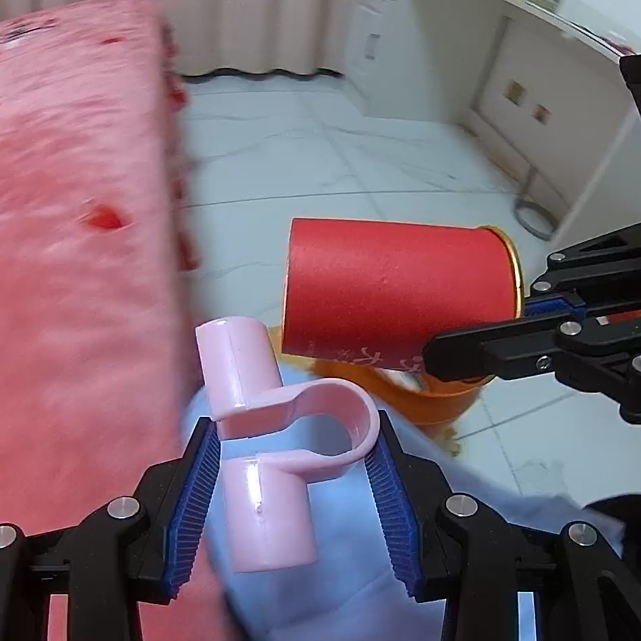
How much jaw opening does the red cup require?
5.0 centimetres
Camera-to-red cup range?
12.9 centimetres
